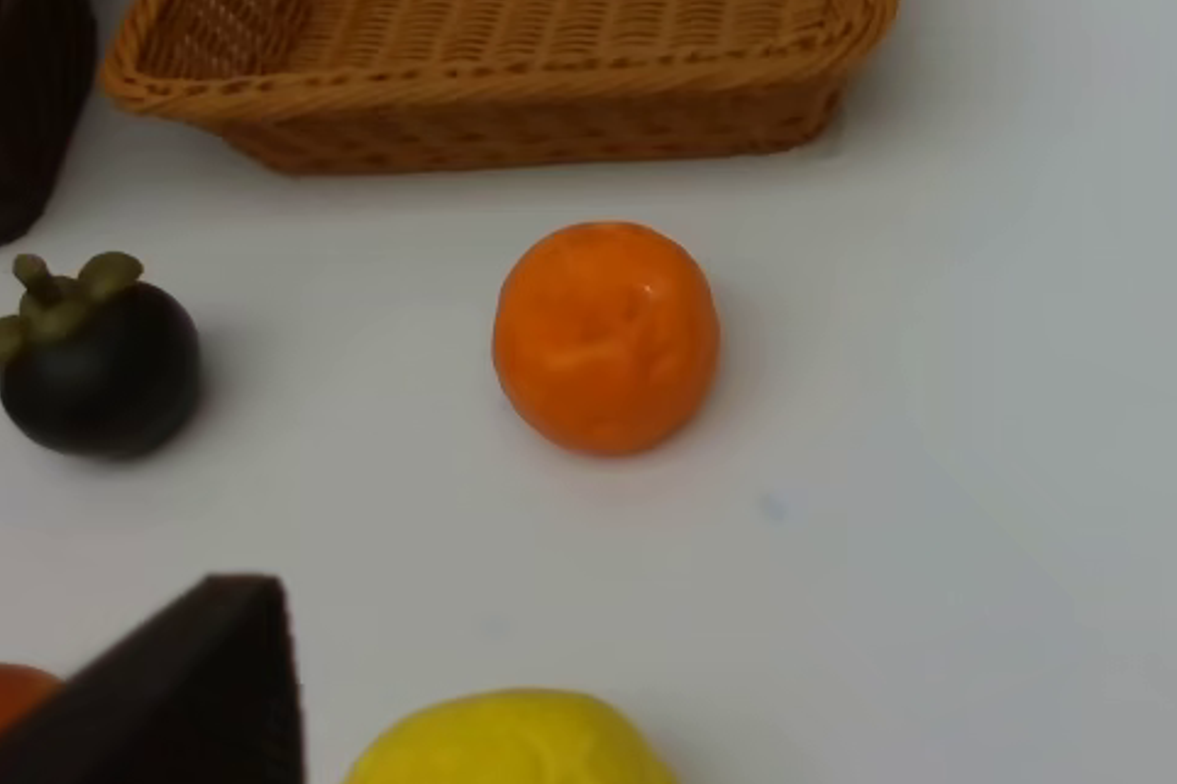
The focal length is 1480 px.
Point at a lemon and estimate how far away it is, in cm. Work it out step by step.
Position in the image: (501, 768)
Opposite edges: (355, 764), (665, 764)
Size in pixels = 665 - 355 = 310 px
Physical size ≈ 7.4 cm
Depth = focal length * physical size / size in pixels = 1480 * 7.4 / 310 = 35.3 cm
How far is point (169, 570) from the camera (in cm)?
46.3
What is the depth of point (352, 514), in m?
0.470
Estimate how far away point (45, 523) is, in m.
0.480
